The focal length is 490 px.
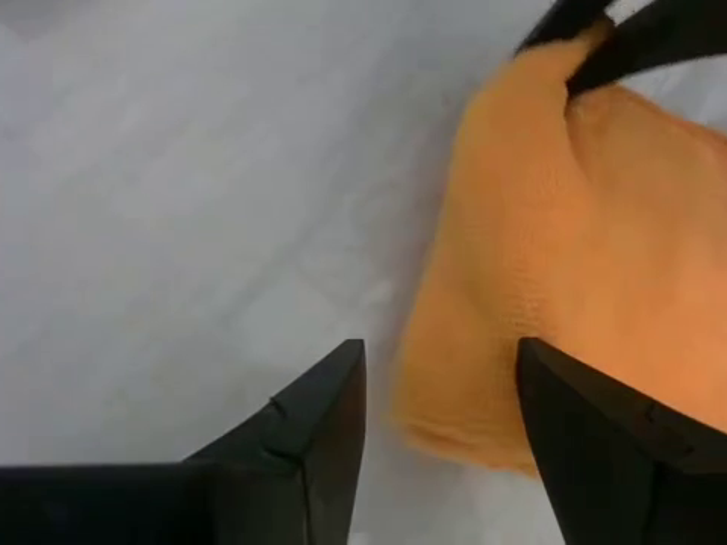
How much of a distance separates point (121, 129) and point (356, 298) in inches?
3.39

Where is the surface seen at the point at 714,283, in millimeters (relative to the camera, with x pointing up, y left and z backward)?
(-4, -132, -176)

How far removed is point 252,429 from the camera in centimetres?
6.6

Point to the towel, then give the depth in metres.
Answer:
(635,259), 0.167 metres

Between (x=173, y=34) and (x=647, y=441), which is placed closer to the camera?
(x=647, y=441)

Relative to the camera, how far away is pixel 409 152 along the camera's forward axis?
0.170 meters

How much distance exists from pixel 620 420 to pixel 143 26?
174mm

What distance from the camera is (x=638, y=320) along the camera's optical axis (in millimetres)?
163

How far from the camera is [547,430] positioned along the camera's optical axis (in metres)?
0.085

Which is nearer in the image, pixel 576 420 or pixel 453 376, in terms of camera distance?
pixel 576 420

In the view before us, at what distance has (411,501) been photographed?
0.450ft

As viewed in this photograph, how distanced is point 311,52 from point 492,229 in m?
0.093

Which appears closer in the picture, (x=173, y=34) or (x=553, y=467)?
(x=553, y=467)

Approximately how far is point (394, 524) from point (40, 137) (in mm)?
148

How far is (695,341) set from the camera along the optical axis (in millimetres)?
168

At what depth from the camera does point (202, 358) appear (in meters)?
0.136

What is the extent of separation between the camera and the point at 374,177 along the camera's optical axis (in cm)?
16.4

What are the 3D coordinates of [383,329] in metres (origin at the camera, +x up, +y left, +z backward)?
(-0.017, -0.006, -0.150)
